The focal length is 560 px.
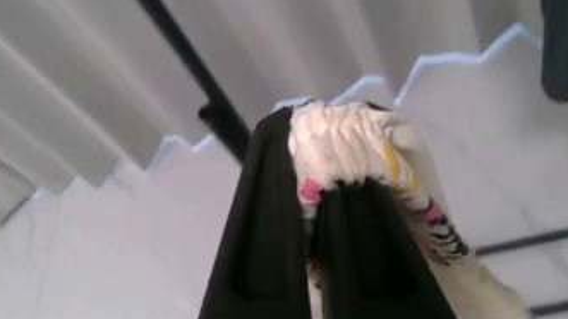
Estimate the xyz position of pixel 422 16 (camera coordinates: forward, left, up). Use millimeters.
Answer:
(1366, -338, 350)

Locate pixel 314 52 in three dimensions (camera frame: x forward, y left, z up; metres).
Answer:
(1.421, -0.078, 0.274)

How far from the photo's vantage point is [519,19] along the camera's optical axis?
140.8 centimetres

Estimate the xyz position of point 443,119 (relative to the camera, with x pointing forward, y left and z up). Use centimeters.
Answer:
(139.0, -39.1, 9.9)

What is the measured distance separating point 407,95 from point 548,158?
0.378 metres

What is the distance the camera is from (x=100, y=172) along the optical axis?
1.701 meters

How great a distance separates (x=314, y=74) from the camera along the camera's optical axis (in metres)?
1.475

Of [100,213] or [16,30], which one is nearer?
[16,30]

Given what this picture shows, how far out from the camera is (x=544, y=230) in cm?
116.7

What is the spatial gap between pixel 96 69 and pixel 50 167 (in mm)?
426

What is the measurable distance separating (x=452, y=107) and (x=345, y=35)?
0.319 m

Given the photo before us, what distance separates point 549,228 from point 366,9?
0.618 metres

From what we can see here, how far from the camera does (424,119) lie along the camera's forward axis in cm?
140.7

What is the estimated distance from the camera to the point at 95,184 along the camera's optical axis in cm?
170.7

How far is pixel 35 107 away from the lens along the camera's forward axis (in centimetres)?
147.4

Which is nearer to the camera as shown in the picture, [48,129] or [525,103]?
[525,103]

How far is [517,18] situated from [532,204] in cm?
49.5

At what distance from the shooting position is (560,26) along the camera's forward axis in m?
0.715

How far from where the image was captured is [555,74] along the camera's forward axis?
798 millimetres

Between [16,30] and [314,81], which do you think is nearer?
[16,30]

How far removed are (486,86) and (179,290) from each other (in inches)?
36.29
